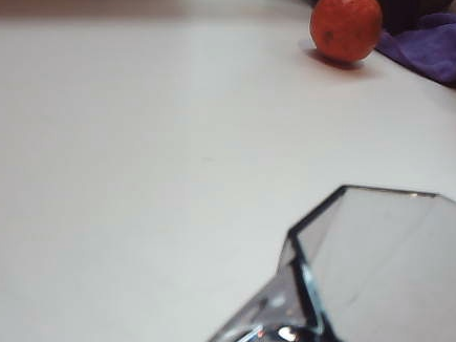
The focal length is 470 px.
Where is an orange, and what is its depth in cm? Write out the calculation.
Pixel: (347, 16)
Opposite edges: (310, 26), (381, 26)
Span in the image = 381 - 310 = 71 px
Actual span ≈ 7.4 cm
Depth = focal length * actual span / span in the image = 470 * 7.4 / 71 = 49.0 cm
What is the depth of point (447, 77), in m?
0.568
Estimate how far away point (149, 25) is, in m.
0.486
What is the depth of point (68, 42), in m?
0.407
